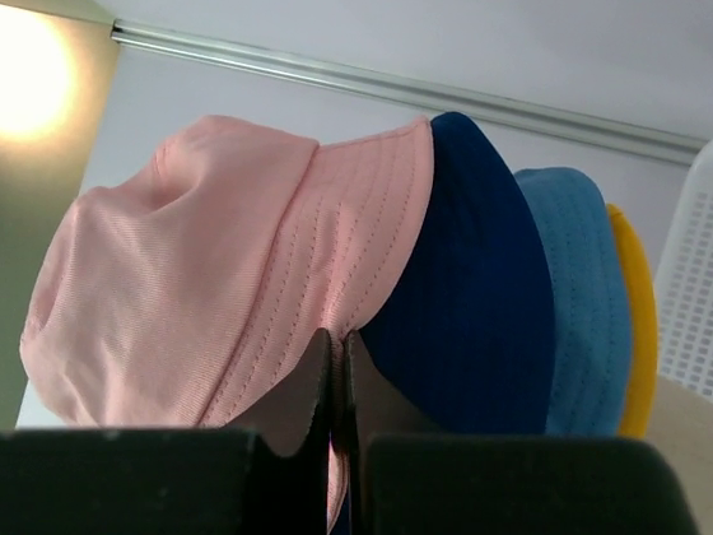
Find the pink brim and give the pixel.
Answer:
(367, 227)

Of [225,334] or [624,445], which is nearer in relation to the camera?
[624,445]

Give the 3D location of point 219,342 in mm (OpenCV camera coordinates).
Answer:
(-41, 22, 148)

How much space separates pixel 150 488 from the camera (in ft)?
0.103

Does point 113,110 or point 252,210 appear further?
point 113,110

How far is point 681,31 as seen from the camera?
1.405 ft

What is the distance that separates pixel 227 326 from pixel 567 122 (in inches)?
24.55

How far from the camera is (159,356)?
0.151 meters

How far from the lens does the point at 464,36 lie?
0.538 meters

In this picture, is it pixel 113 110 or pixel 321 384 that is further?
pixel 113 110

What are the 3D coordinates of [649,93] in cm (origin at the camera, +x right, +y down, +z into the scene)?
(31.6, -18.7, 54.1)

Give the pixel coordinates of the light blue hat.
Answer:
[578,303]

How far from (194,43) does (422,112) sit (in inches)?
14.05

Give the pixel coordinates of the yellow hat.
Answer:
(634,315)

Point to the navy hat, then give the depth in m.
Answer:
(469, 303), 0.147 m

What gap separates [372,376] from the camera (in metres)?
0.105

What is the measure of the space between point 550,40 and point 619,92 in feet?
0.391

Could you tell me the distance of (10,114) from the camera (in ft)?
3.386

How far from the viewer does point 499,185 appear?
0.519 feet

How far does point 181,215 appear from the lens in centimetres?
16.0
